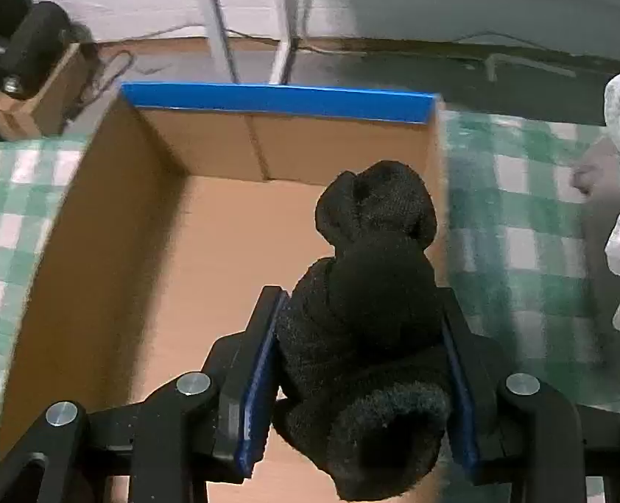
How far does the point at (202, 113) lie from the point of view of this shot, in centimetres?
Estimated at 30.1 cm.
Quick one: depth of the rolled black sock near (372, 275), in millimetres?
98 mm, roughly.
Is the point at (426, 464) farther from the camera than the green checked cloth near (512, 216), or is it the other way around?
The more distant is the green checked cloth near (512, 216).
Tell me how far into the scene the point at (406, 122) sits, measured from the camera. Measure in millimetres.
Somewhere near 276 mm.
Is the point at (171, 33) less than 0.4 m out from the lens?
nope
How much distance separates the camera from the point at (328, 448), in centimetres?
Looks like 8.8 cm.
